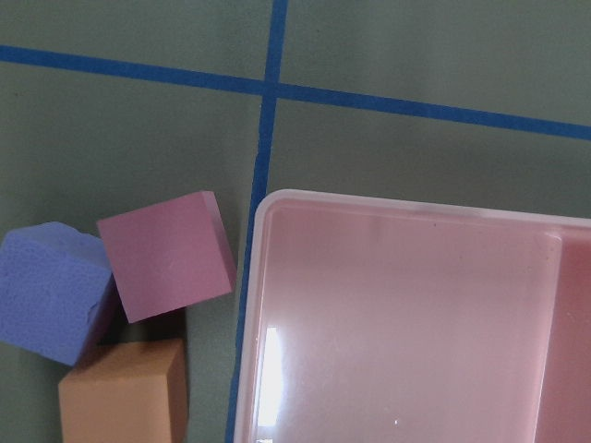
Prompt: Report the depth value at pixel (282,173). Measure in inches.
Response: 11.7 inches.

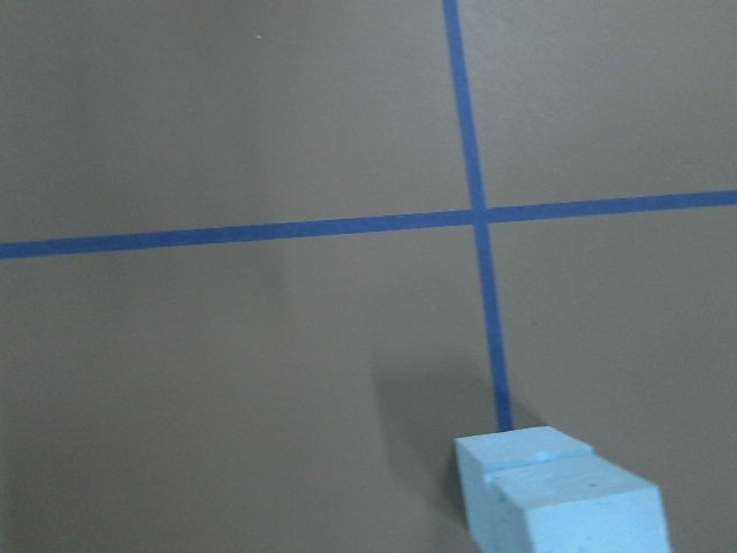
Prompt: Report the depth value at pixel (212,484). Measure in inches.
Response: 13.0 inches.

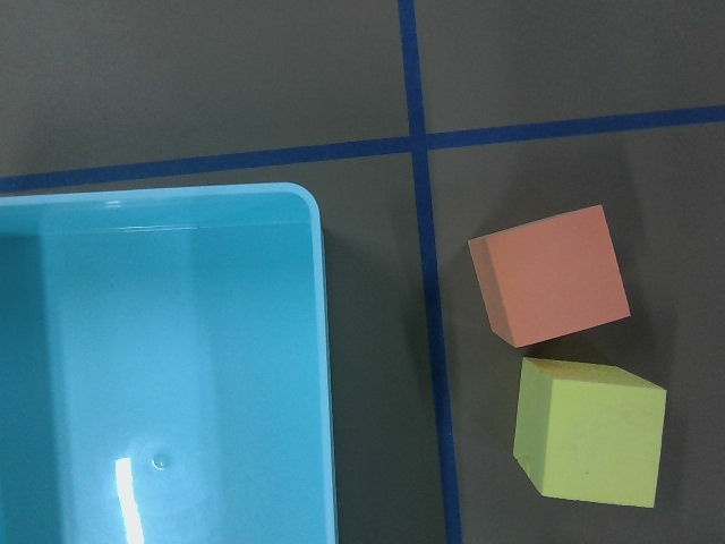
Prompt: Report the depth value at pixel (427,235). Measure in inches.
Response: 13.1 inches.

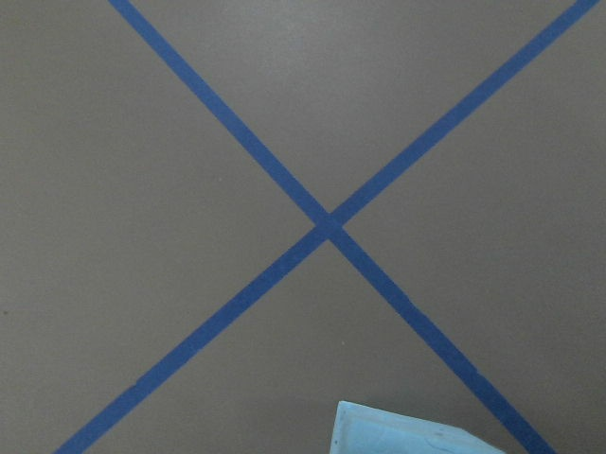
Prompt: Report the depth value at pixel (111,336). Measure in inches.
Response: 9.3 inches.

